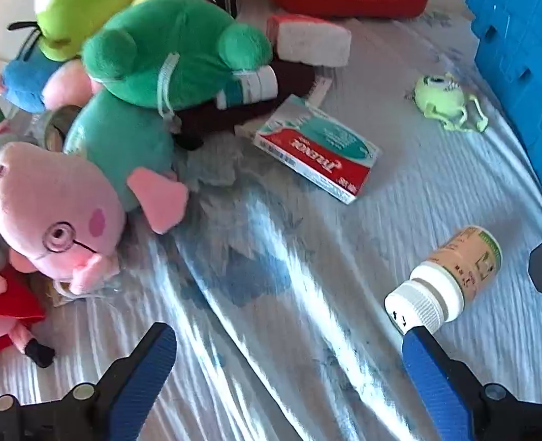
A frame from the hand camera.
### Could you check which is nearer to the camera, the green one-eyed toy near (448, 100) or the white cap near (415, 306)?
white cap

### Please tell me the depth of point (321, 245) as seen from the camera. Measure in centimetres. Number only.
25.7

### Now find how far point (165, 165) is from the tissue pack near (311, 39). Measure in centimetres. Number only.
21.6

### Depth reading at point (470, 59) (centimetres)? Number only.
42.6

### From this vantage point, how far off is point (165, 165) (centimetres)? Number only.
25.1

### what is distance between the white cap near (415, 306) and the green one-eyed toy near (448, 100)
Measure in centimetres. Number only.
24.8

